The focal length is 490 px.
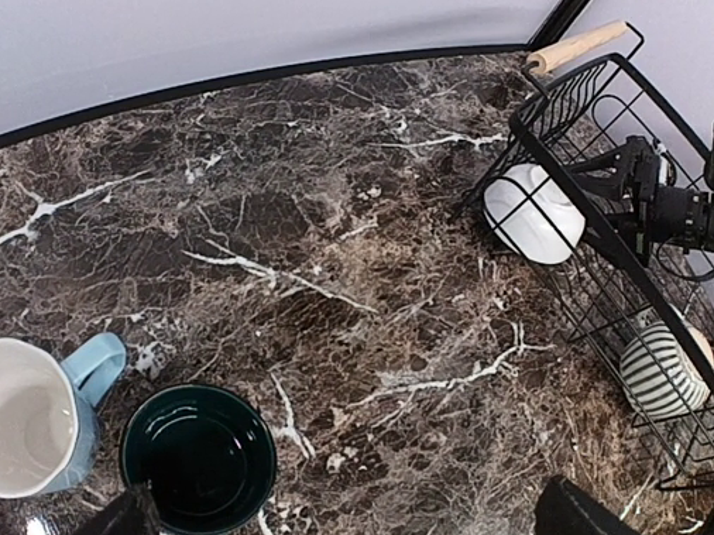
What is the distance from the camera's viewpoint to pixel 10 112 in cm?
36.4

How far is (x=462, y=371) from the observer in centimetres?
41.6

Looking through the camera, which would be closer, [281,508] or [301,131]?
[281,508]

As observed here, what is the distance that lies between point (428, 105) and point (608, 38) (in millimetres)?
231

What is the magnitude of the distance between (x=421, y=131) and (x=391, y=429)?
1.079 ft

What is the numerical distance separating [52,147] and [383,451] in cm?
39.4

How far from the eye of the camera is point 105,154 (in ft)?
1.289

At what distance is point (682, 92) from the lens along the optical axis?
60.4cm

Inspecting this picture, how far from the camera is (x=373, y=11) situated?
1.716 ft

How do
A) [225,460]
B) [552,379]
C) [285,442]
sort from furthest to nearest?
[552,379]
[285,442]
[225,460]

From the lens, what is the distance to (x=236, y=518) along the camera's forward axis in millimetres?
244

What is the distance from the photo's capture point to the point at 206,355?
351 millimetres

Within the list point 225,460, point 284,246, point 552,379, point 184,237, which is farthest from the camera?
point 552,379

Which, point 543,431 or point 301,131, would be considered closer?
point 543,431

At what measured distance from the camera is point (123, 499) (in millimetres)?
82

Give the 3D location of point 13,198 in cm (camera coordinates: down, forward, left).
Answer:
(-5.9, 34.5, 29.8)

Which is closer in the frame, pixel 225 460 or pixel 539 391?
pixel 225 460

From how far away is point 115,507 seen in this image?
78 mm

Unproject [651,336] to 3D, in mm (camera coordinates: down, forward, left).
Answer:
(68, 407, -285)

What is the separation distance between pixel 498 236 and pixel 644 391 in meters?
0.223

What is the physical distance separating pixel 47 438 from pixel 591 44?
555 millimetres

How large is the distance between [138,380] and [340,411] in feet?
0.510

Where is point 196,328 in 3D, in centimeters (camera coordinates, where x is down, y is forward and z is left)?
(4.7, 35.7, 12.3)
